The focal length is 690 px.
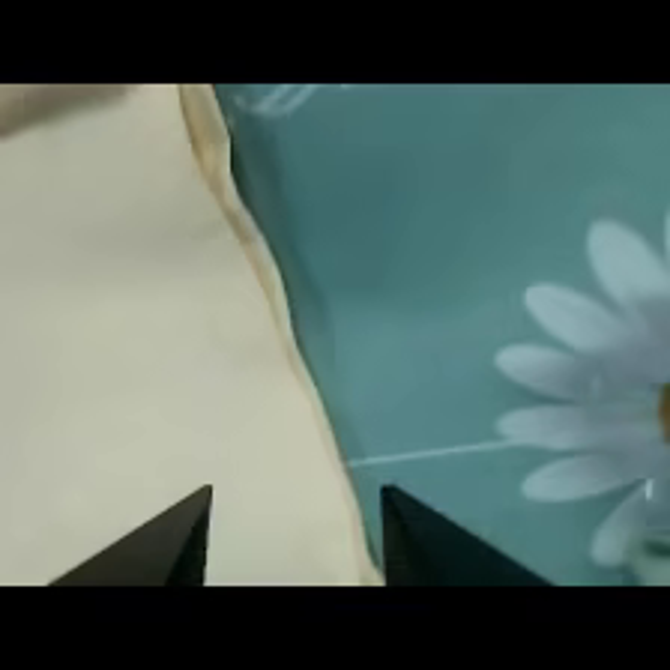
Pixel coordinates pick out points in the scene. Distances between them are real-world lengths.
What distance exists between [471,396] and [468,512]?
0.140ft

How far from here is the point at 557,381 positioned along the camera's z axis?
0.637 feet

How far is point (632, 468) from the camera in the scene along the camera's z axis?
197 mm

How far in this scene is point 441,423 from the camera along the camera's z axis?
0.213m

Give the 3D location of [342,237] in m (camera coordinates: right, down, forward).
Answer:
(0.015, -0.039, 0.199)

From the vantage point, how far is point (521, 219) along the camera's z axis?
7.07 inches

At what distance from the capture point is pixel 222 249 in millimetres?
215

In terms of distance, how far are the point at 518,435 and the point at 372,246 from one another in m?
0.071

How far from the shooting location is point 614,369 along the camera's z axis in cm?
18.7

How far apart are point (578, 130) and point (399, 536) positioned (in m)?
0.109

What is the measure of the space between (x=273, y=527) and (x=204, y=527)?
7.9 centimetres

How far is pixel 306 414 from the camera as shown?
0.230 metres

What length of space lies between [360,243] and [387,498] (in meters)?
0.073

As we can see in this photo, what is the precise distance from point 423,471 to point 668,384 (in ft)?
0.247

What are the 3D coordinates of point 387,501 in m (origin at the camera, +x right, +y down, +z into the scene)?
(0.026, 0.035, 0.186)

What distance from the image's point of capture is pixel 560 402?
19.6cm

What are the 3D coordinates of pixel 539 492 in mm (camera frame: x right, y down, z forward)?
(76, 37, 211)

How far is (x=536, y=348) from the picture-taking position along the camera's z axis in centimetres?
19.2
